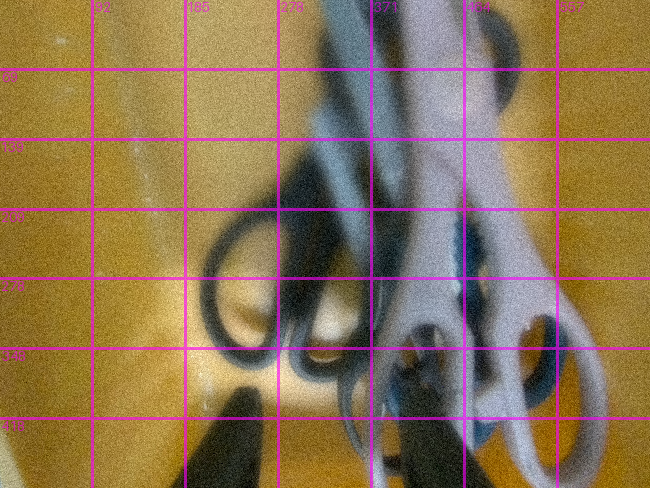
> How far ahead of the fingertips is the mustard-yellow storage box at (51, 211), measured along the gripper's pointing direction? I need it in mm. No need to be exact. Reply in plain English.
In the pointing direction, the distance still to close between the jaws and the mustard-yellow storage box at (51, 211) is 28 millimeters.
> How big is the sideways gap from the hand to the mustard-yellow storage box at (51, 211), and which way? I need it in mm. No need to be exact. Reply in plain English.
The side offset from the fingertips to the mustard-yellow storage box at (51, 211) works out to 80 millimeters left.
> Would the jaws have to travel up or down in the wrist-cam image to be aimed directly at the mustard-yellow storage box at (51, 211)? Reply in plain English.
For pointing at the mustard-yellow storage box at (51, 211), the required shift in the wrist image is up.
